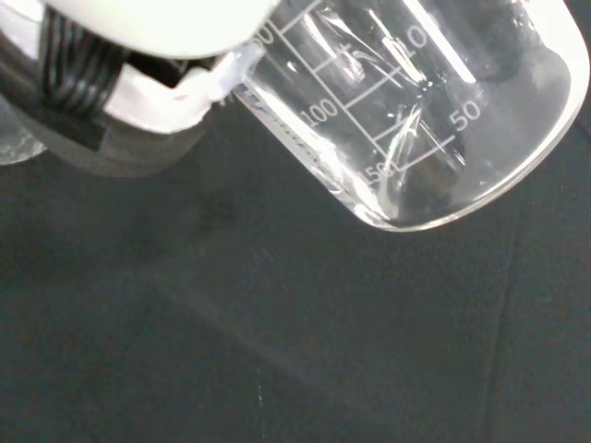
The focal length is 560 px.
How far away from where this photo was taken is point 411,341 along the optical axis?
327mm

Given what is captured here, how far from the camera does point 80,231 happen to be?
0.228 m

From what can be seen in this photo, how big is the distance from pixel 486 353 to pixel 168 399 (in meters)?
0.220

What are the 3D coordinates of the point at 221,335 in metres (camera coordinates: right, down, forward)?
(-0.035, 0.051, 0.254)

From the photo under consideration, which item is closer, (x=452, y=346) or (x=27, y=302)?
(x=27, y=302)

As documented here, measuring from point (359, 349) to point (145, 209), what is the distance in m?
0.135

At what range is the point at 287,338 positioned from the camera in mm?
275

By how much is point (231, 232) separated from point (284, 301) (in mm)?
44

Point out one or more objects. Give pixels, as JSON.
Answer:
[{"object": "clear beaker", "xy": [416, 111]}]

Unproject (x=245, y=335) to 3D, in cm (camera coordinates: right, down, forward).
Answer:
(-2.5, 5.3, 26.1)

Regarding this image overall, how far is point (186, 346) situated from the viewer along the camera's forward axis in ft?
0.796

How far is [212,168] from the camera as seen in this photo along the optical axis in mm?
274

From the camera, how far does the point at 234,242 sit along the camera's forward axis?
0.271 metres

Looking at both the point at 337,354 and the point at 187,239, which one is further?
the point at 337,354

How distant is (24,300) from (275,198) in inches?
5.07

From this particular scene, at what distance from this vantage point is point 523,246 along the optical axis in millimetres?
426

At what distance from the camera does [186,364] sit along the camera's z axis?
24.1cm

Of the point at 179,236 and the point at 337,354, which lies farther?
the point at 337,354
